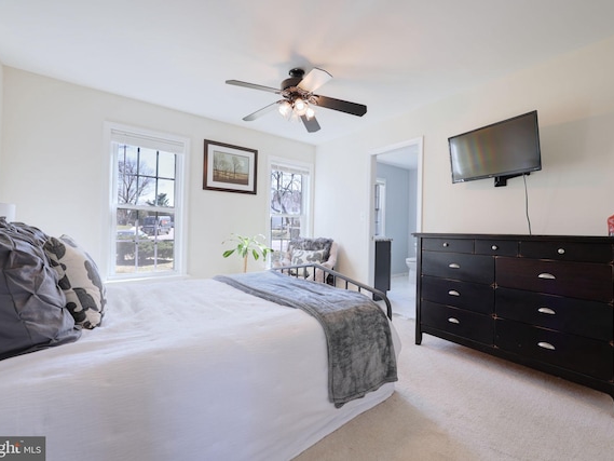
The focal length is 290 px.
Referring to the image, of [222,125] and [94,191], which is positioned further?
[222,125]

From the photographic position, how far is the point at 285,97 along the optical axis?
256 centimetres

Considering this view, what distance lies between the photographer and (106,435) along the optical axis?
0.92 meters

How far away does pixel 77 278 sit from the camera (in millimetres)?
1378

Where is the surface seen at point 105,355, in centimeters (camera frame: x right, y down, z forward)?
(-71, 44, 104)

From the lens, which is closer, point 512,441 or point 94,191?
point 512,441

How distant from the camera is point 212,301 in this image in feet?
5.81

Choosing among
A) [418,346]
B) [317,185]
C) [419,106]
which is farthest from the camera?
[317,185]

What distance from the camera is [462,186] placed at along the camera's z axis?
9.64 feet

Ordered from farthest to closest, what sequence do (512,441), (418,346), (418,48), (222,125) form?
(222,125)
(418,346)
(418,48)
(512,441)

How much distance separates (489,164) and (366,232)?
1.82 m

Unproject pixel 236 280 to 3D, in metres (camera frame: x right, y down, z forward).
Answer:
(-0.55, 0.39, 2.29)

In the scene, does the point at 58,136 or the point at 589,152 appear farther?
the point at 58,136

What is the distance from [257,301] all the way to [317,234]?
3147 mm

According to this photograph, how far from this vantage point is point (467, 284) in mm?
2333

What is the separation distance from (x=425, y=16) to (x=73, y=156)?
11.4 ft

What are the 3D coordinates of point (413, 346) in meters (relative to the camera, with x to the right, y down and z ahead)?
(1.02, 1.10, 2.71)

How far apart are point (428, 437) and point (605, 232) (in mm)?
1999

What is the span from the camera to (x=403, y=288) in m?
5.30

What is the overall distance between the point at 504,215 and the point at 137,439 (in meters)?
3.04

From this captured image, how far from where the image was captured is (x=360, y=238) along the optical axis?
13.5 feet

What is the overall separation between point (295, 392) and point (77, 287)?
3.65 feet

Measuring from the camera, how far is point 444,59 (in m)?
2.40
